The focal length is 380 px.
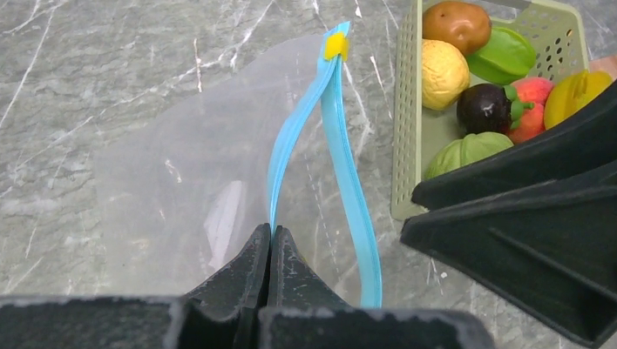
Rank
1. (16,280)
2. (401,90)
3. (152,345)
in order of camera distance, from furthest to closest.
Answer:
(401,90) > (16,280) > (152,345)

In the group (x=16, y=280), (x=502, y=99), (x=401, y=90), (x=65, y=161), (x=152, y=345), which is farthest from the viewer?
(x=401, y=90)

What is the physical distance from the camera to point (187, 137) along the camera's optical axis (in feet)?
1.356

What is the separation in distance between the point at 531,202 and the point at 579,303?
0.047 meters

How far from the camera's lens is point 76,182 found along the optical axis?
0.374m

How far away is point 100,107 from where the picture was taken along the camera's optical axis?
0.406 meters

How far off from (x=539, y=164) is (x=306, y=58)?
0.345 m

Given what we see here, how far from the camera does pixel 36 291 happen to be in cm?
33.3

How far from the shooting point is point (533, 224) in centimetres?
14.6

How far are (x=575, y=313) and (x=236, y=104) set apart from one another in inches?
14.65

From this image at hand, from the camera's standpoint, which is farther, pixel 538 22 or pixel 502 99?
pixel 538 22

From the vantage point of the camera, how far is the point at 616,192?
12.6cm

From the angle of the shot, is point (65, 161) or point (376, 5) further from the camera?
point (376, 5)

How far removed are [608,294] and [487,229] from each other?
0.145ft

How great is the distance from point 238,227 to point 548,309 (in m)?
0.292

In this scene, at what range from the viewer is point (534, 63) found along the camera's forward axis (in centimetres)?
52.7

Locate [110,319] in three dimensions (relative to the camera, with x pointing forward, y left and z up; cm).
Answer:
(3.2, 1.8, -1.3)

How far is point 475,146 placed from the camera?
38.5 cm

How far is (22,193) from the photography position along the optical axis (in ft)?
1.180

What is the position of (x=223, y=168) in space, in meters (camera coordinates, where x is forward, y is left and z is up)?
(0.410, 0.094, 0.007)

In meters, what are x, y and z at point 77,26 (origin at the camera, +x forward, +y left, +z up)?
(0.433, 0.273, 0.174)

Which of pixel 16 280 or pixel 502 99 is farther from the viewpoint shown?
pixel 502 99

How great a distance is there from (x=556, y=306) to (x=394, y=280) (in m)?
0.262
